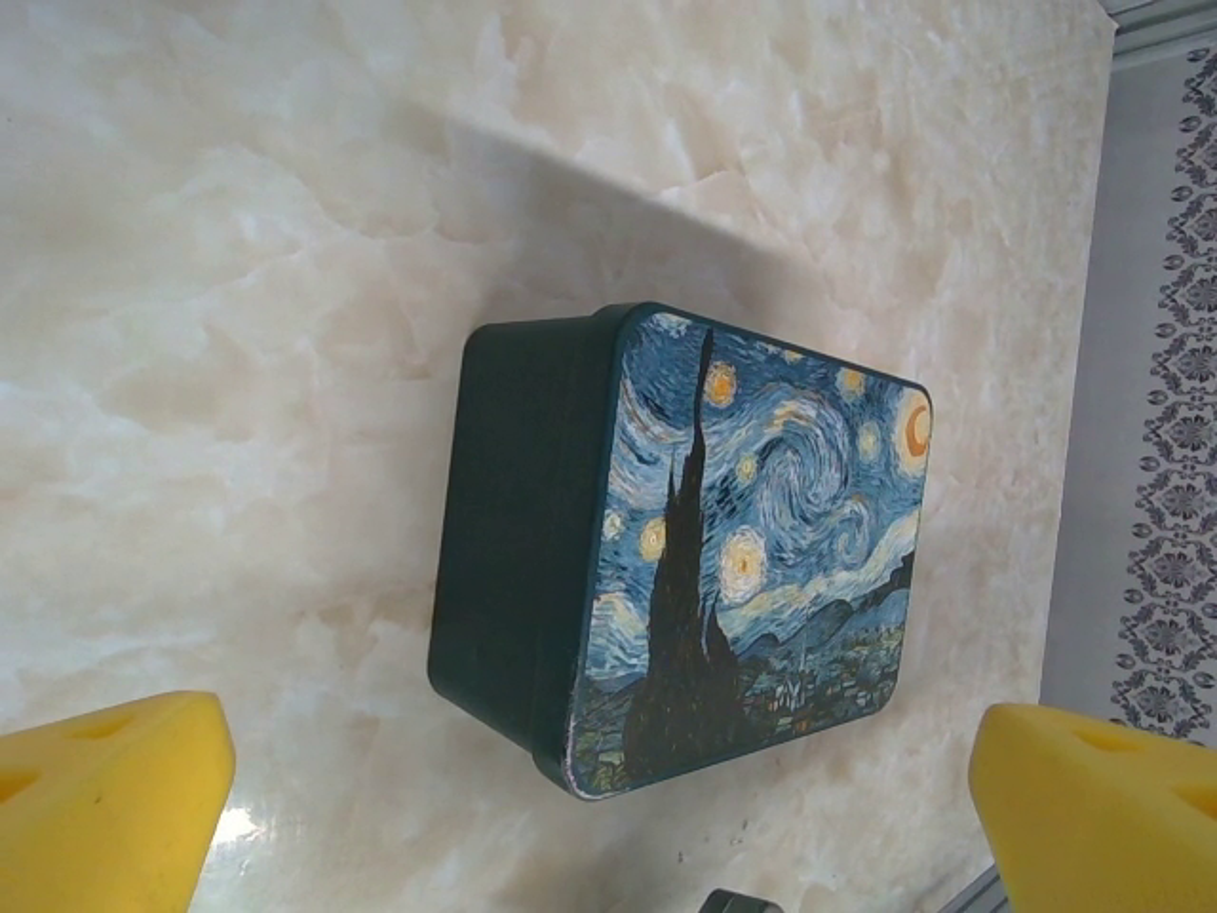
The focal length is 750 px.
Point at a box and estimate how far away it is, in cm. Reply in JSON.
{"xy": [761, 552], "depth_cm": 22.7}
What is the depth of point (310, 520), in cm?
21.1
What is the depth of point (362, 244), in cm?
21.3
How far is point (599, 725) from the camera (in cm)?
18.9
